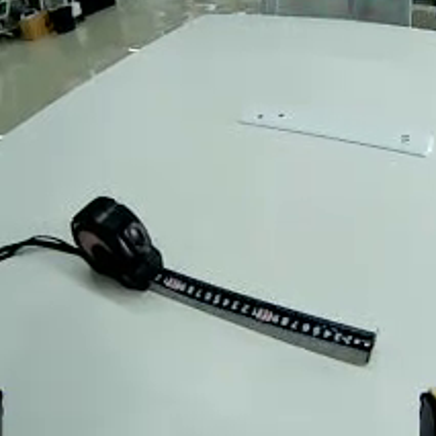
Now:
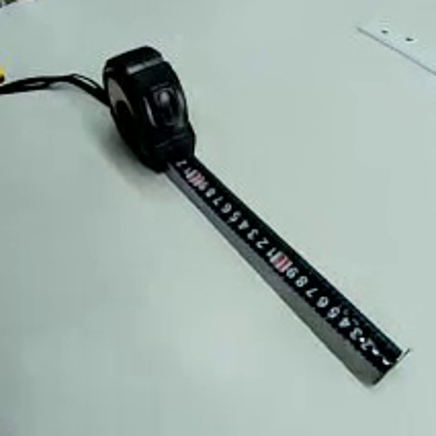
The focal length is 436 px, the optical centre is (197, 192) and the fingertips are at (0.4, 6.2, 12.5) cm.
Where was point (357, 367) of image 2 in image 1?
[348, 356]
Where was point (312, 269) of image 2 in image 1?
[288, 309]
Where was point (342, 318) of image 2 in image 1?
[324, 331]
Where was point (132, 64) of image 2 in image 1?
[97, 214]
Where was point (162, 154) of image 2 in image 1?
[143, 275]
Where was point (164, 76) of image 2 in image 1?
[128, 216]
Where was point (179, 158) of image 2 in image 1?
[155, 274]
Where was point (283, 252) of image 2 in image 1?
[263, 308]
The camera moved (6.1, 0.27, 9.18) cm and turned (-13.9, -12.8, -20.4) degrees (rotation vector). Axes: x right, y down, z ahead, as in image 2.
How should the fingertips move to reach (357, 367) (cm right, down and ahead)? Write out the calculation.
Match in image 1: (348, 356)
Lens distortion: too large to triangulate
Depth by eye ≈ 23.5 cm
Right of the camera ≈ 9.6 cm
Down from the camera ≈ 10.5 cm
Offset = (right, down, depth) - fingertips = (9.6, 10.5, 23.5) - (0.4, 6.2, 12.5) = (9.2, 4.3, 11.0) cm
Between the fingers? no
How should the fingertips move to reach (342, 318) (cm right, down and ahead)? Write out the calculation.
Match in image 1: (324, 331)
Lens distortion: too large to triangulate
Depth by eye ≈ 24.8 cm
Right of the camera ≈ 8.8 cm
Down from the camera ≈ 7.7 cm
Offset = (right, down, depth) - fingertips = (8.8, 7.7, 24.8) - (0.4, 6.2, 12.5) = (8.4, 1.5, 12.3) cm
Between the fingers? no
